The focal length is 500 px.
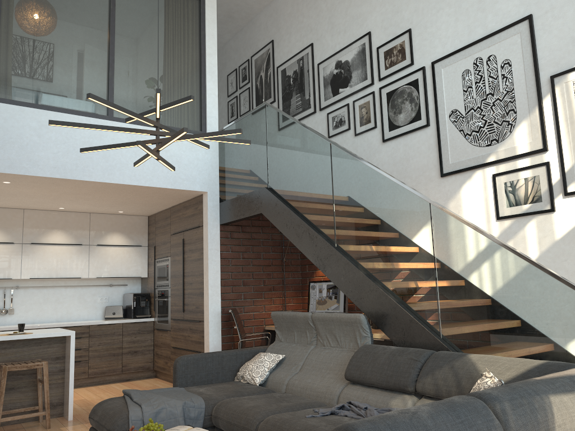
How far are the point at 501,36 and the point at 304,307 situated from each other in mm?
3924

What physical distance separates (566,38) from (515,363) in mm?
2734

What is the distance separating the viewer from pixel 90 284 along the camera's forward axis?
7.41 metres

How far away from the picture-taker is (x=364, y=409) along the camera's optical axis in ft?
9.88

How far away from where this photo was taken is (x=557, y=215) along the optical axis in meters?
3.94

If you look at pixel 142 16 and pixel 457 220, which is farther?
pixel 142 16

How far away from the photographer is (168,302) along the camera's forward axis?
687 centimetres

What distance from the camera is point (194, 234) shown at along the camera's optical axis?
6297 millimetres

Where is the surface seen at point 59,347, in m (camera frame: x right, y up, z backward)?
(-2.33, -1.35, -5.08)

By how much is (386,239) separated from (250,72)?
513 cm

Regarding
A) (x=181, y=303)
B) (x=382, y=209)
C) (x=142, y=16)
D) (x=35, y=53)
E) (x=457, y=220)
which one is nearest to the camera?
(x=457, y=220)

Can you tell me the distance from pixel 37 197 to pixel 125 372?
2.70m

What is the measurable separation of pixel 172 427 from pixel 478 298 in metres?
2.21

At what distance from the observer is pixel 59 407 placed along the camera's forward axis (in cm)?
501

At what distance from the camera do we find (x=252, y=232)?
6.35 m

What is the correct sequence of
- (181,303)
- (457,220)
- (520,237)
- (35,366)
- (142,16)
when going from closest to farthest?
(457,220)
(520,237)
(35,366)
(142,16)
(181,303)

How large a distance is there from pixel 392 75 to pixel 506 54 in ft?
4.50

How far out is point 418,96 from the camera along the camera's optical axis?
5.16 m

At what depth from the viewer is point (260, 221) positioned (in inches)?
253

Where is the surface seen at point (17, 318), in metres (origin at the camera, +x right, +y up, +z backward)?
(-3.69, -1.41, -6.81)

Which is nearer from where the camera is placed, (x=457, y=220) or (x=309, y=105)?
(x=457, y=220)

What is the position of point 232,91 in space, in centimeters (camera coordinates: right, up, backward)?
(-94, 213, -856)

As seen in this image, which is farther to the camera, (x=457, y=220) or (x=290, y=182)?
(x=290, y=182)
